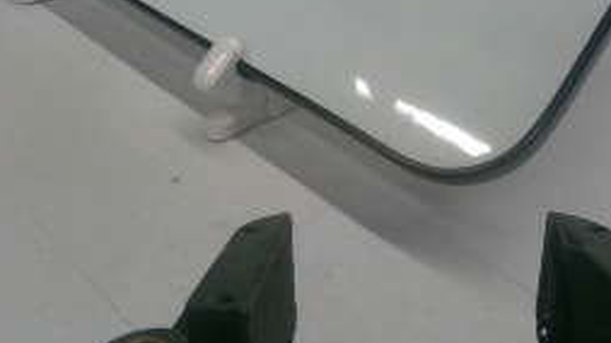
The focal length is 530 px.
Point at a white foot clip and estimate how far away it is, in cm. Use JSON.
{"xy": [257, 105], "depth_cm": 21.2}
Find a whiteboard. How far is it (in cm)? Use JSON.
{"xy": [431, 35], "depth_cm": 16.6}
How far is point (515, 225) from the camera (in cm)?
18.8
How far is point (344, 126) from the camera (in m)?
0.17
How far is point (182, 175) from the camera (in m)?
0.20
